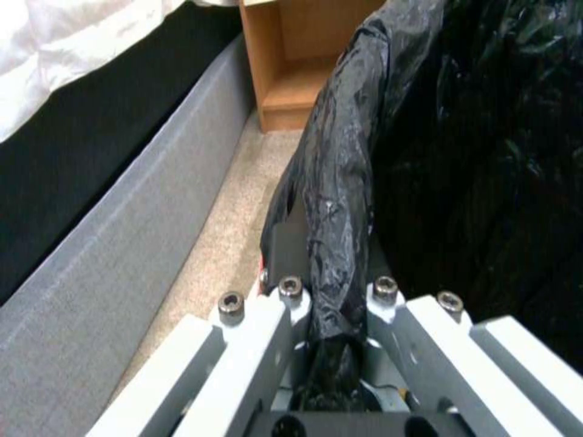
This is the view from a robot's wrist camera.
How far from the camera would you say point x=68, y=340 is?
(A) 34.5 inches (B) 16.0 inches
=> B
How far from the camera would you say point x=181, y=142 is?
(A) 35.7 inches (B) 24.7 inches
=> B
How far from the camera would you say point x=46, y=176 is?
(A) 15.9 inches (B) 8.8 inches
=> A
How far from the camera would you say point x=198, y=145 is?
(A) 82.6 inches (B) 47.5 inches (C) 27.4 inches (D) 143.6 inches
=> C
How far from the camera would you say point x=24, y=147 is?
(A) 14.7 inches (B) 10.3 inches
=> A
